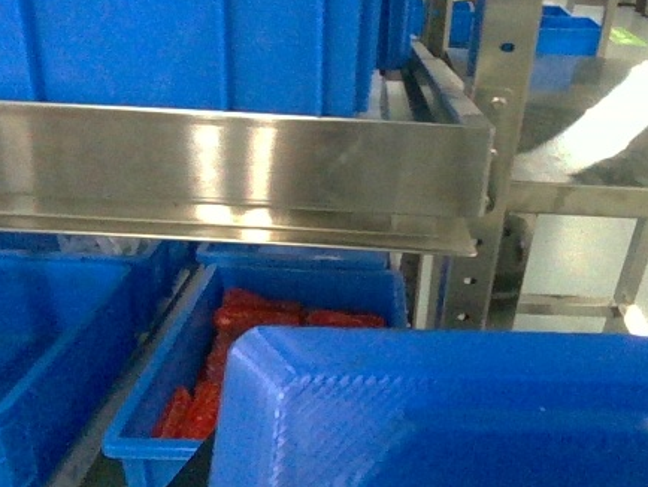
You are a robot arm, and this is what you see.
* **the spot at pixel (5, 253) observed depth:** 1113 millimeters.
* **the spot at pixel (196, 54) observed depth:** 419 millimeters.
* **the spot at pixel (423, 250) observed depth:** 454 millimeters.
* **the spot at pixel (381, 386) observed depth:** 74 millimeters.
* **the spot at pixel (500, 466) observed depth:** 67 millimeters.
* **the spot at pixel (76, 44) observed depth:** 424 millimeters.
